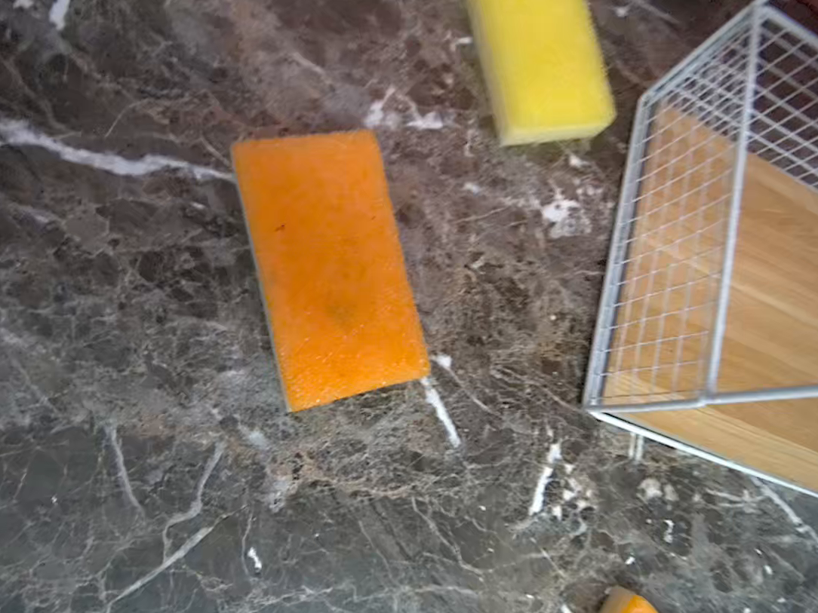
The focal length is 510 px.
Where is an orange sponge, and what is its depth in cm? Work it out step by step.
Position in the image: (348, 338)
Endpoints: (300, 137), (360, 392)
Apparent size = sqrt((360 - 300)^2 + (392 - 137)^2) = 262 px
Physical size ≈ 11.4 cm
Depth = focal length * physical size / apparent size = 510 * 11.4 / 262 = 22.2 cm
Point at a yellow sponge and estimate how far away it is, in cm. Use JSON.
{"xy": [544, 68], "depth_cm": 28.6}
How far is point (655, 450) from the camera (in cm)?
30.3
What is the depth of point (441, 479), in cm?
25.8
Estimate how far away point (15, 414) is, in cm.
20.7
